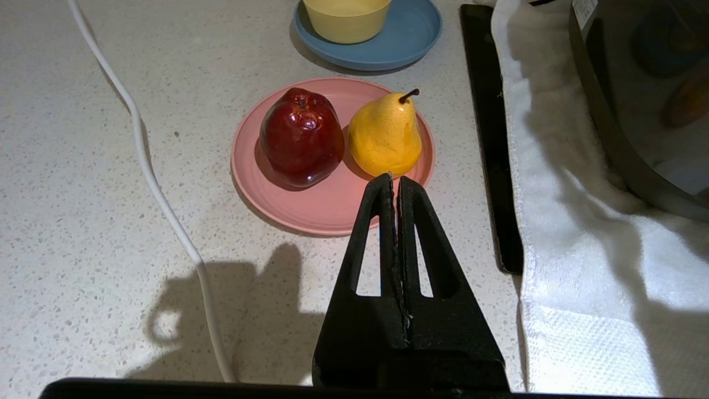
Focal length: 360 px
1. From the white towel at (560,221), how far is point (13,332)? A rough figure will do.
roughly 50 centimeters
2. Which of the white towel at (560,221) or point (323,88) is the shorter distance from the camera?
the white towel at (560,221)
3. 20 centimeters — is point (625,20) closer than that to the camera? Answer yes or no.
no
4. What depth does the camera see point (658,349) at? A rough figure will do.
roughly 29 centimeters
